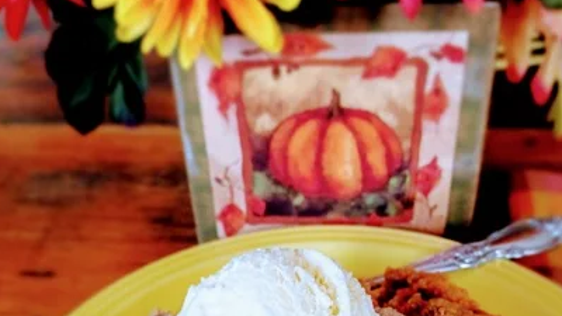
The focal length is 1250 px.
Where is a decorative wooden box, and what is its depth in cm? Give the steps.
Location: (342, 124)
Edge pixels: (187, 160), (491, 84)
Span in pixels = sqrt((491 - 187)^2 + (160 - 84)^2) = 313 px
Real span ≈ 11.0 cm
Distance = focal length * real span / span in pixels = 1250 * 11.0 / 313 = 43.9 cm
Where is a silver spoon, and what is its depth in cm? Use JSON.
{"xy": [498, 246], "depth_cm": 41.4}
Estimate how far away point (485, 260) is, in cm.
39.7
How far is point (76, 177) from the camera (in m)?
0.534
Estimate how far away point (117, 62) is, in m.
0.431
